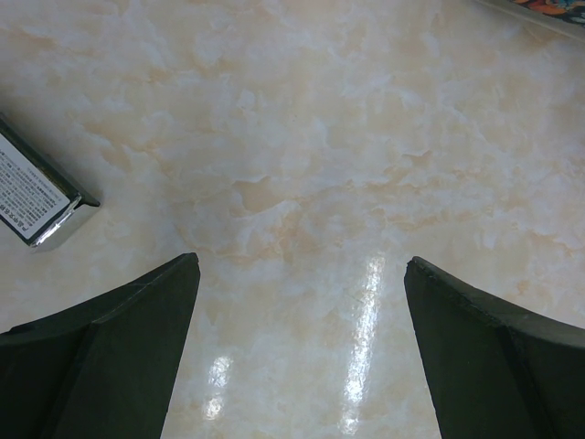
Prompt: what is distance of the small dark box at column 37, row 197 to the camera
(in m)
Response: 0.227 m

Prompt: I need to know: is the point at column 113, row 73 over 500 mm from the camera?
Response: No

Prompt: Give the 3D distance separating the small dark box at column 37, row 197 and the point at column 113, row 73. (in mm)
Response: 115 mm

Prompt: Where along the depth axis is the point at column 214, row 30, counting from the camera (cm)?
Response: 29.3 cm

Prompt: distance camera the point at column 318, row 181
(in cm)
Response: 30.2 cm

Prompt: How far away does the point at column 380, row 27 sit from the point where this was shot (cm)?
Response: 31.8 cm

